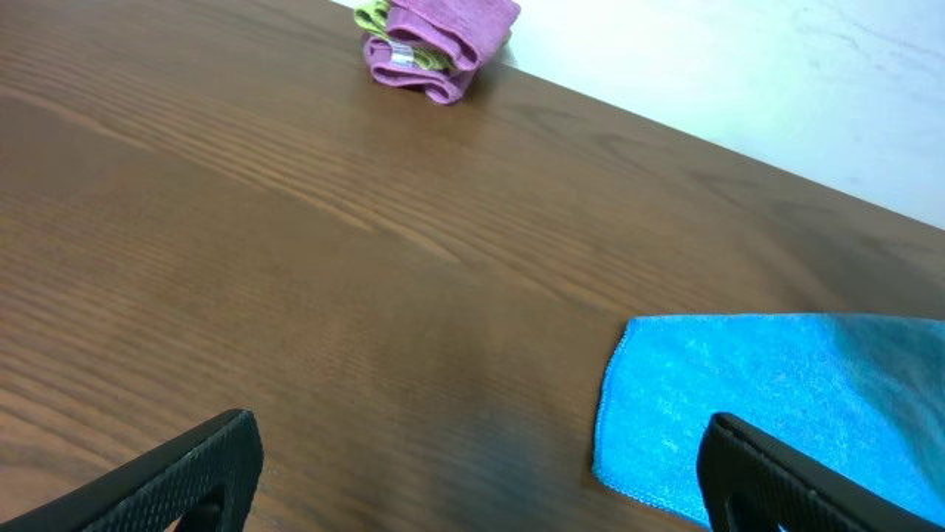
Camera frame vertical offset sign from the tool axis for the purple cloth @ (464, 27) ... up
lens-to-purple cloth @ (464, 27) distance (centimetres) ... 41.6
the purple cloth @ (464, 27) side-to-side offset relative to the gripper (centimetres) ... left 1.1
